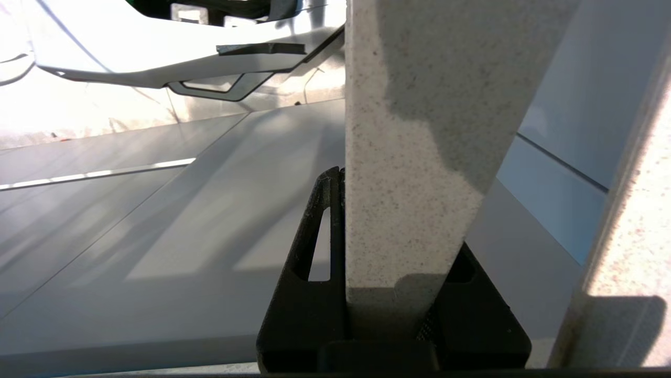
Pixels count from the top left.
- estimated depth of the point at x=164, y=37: 641 mm
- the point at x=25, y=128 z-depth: 1005 mm
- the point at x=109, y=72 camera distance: 673 mm
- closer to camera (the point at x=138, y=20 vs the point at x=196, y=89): the point at x=138, y=20
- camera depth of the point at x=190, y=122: 898 mm
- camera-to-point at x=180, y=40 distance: 642 mm
